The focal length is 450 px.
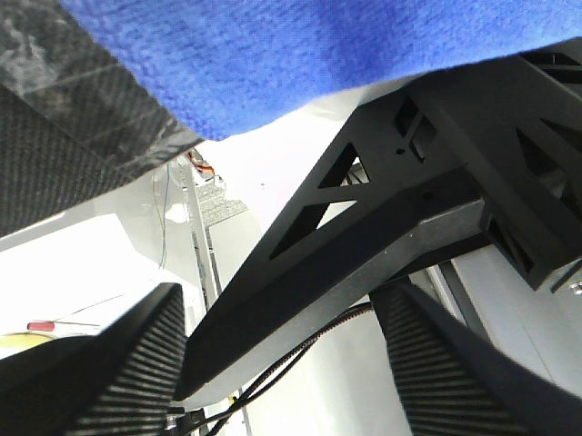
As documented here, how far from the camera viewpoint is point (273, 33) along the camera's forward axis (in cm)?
8.7

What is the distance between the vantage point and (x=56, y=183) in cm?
12.6

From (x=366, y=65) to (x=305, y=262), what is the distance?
207 millimetres

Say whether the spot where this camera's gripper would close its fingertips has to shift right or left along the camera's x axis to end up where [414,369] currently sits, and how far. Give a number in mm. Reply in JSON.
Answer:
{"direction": "right", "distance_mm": 28}

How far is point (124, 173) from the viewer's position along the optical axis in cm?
13.1

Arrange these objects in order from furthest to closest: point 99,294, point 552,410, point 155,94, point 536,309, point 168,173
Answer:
point 168,173
point 99,294
point 536,309
point 155,94
point 552,410

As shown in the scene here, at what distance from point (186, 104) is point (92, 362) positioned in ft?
0.180

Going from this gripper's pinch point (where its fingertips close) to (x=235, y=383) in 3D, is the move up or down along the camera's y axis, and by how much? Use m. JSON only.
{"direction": "down", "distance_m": 0.088}

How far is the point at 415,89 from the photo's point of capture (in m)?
0.384

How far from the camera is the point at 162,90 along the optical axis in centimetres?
9.5

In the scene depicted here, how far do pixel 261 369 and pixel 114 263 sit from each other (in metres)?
0.528

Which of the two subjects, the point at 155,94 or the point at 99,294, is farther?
the point at 99,294

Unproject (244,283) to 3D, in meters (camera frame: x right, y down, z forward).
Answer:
(-0.029, 0.056, 0.293)

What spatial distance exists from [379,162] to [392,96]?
0.287 feet

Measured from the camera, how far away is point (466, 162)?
11.95 inches

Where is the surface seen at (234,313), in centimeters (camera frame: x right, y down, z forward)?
(-3.4, 7.2, 27.9)

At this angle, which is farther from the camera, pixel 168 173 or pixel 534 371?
pixel 168 173

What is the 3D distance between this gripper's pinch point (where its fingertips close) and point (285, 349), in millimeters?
197

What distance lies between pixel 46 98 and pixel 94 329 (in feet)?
2.935

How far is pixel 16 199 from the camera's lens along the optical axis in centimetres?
12.7

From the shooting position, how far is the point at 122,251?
741 mm

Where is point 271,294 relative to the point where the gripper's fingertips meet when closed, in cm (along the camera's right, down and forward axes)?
(-1.1, 2.9, 16.3)

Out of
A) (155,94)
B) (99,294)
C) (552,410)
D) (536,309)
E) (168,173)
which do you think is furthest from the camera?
(168,173)

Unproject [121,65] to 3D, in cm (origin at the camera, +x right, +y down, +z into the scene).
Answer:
(-3.5, -2.8, 9.4)

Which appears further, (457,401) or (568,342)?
(568,342)

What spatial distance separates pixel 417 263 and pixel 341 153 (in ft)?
0.353

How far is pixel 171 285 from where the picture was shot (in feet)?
0.367
